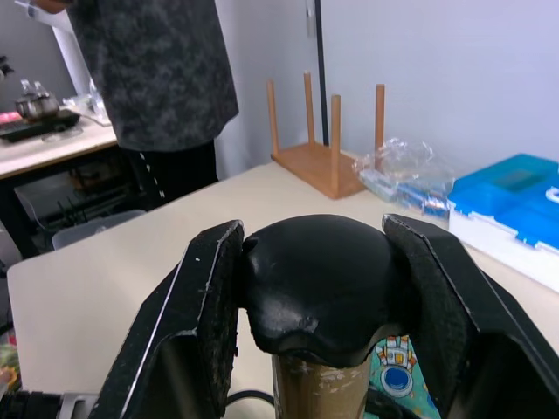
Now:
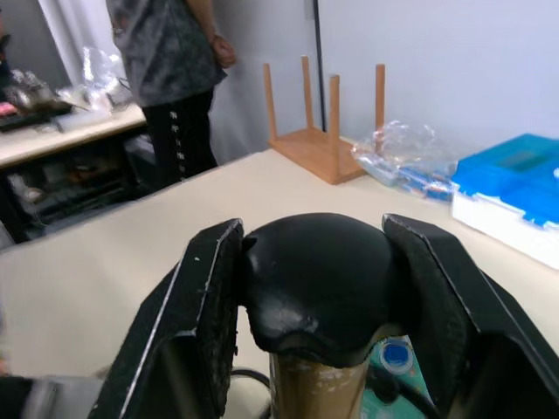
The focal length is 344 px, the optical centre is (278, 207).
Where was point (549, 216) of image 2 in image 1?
[541, 236]
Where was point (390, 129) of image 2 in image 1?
[390, 146]
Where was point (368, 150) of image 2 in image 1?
[368, 166]
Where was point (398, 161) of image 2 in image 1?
[397, 177]
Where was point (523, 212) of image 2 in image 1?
[516, 232]
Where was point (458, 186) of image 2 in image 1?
[454, 204]
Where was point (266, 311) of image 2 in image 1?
on the gripper
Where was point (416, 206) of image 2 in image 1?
hidden
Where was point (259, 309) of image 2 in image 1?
on the gripper
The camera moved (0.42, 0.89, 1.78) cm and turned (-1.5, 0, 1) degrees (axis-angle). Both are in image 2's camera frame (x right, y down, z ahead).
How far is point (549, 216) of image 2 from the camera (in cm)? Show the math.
Same point in image 1: (541, 236)
Lens distortion: too large to triangulate
Estimated depth ~ 43.1 cm
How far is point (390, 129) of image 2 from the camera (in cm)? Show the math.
Same point in image 1: (390, 146)
Lens distortion: small
Corrected for the turn = (390, 146) rotated by (1.5, 0, -1) degrees = (389, 135)
Parallax in y = 135 - 129 = 6 px, too small to triangulate
Estimated depth ~ 71.5 cm
